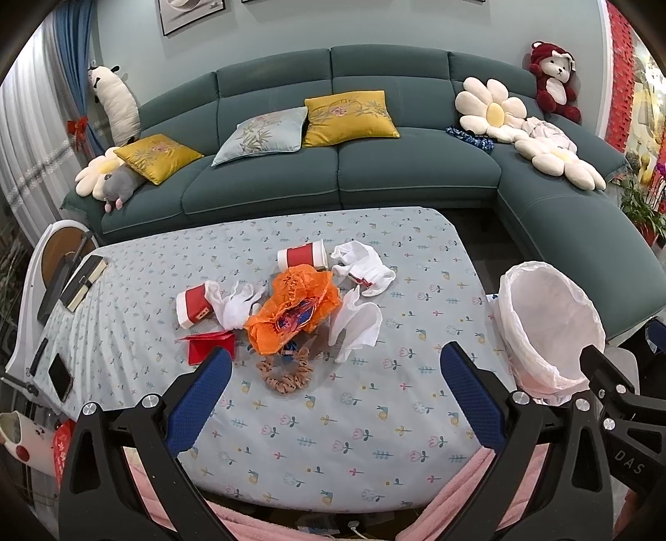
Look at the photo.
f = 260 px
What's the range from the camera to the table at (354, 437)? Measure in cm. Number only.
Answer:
27.0
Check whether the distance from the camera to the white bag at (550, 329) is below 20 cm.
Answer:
No.
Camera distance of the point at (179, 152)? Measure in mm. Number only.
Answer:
1156
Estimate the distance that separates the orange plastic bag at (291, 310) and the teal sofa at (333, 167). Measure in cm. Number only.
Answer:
73.8
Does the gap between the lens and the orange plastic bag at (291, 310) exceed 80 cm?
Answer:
No.
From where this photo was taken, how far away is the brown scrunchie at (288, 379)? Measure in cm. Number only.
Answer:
31.9
